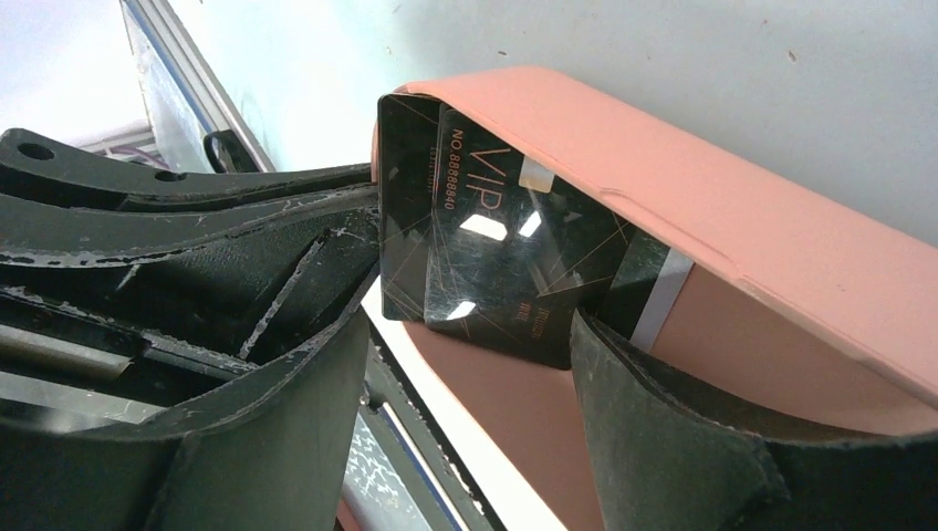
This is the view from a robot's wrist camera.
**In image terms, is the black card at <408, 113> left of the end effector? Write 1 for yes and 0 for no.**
1

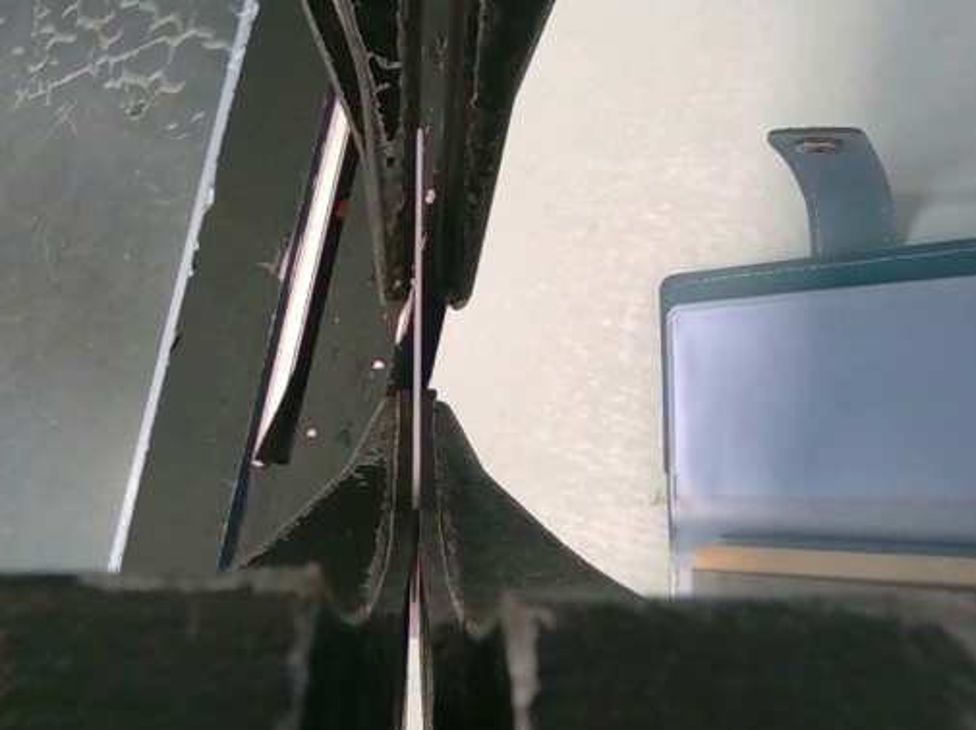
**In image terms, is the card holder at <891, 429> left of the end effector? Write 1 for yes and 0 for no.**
0

